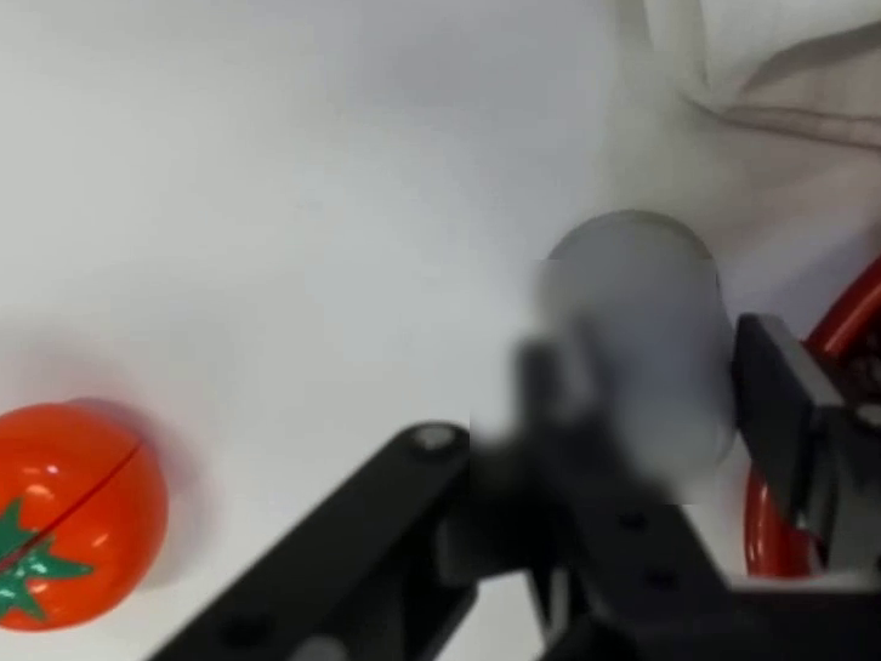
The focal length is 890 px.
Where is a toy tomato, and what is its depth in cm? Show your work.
Pixel: (46, 517)
Edge pixels: (10, 411), (81, 623)
Apparent span = sqrt((81 - 10)^2 + (623 - 411)^2) = 224 px
True span ≈ 5.7 cm
Distance from the camera = focal length * true span / apparent span = 890 * 5.7 / 224 = 22.6 cm
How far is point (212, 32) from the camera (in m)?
0.219
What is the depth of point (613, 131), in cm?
21.9
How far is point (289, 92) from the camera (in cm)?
22.2
